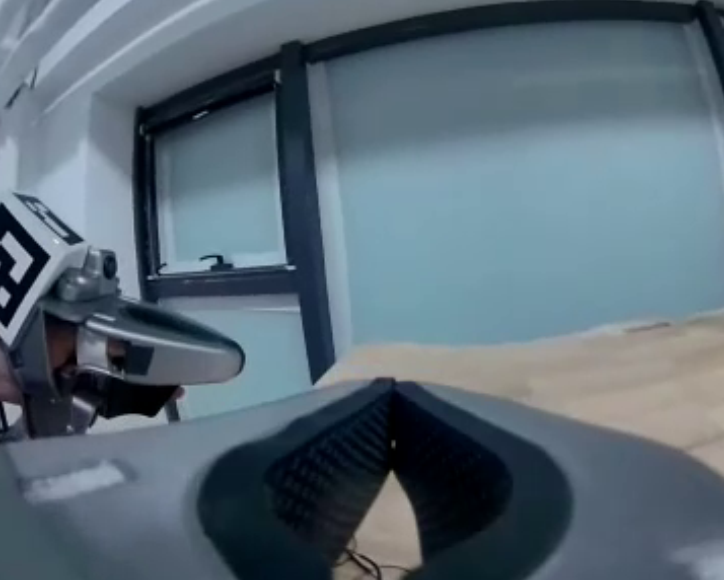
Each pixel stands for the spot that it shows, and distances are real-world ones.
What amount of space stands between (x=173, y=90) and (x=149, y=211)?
1.976 feet

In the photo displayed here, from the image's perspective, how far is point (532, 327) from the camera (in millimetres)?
994

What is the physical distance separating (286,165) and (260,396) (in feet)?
3.28

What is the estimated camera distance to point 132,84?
101.4cm

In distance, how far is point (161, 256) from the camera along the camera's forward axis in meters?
1.41

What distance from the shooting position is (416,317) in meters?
1.10

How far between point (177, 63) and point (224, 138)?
38.2 centimetres

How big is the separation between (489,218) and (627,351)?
622mm

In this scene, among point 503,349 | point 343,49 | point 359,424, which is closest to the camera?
point 359,424

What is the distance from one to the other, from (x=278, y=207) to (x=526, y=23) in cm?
121.2

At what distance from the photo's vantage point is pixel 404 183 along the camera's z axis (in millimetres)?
1025

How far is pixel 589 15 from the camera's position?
0.67m

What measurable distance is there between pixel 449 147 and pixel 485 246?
1.220ft

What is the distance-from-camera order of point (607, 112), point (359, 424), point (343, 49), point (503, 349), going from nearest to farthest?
point (359, 424), point (503, 349), point (607, 112), point (343, 49)

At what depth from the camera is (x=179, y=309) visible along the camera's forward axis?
1.42 meters

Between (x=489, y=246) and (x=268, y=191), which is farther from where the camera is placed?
(x=268, y=191)

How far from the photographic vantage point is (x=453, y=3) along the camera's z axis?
2.480 ft

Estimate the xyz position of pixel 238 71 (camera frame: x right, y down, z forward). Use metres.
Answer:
(-0.556, -0.908, 1.066)

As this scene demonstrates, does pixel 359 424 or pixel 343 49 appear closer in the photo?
pixel 359 424

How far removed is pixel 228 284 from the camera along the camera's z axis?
4.126ft

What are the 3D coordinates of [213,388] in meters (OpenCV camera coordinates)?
(-0.718, 0.495, 1.445)

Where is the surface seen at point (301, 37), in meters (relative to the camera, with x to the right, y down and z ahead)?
(-0.255, -0.947, 0.920)
